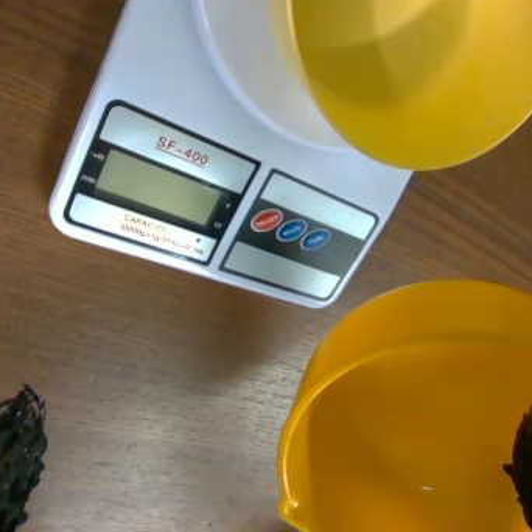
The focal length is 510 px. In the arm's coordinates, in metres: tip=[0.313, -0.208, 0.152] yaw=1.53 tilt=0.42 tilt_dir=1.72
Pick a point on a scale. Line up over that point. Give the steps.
Scale: at (209, 175)
Spot straight below the gripper: (149, 216)
Offset right in the picture ≈ 0.025 m
Offset up in the picture ≈ 0.016 m
Picture right, in the arm's axes = (cos(yaw), sin(yaw)) = (cos(1.53), sin(1.53)) = (0.041, 0.999)
Picture up, in the arm's axes = (-sin(yaw), cos(yaw)) = (-0.999, 0.041)
Move = offset right * picture right + offset up * picture up = 0.025 * (0.041, 0.999) + 0.016 * (-0.999, 0.041) = (-0.015, 0.026) m
Goal = tip + move = (0.313, -0.208) + (-0.015, 0.026) = (0.298, -0.182) m
Length of the move = sqrt((-0.015)^2 + 0.026^2) = 0.030 m
Already lined up (within 0.02 m)? 0.030 >= 0.02, so no
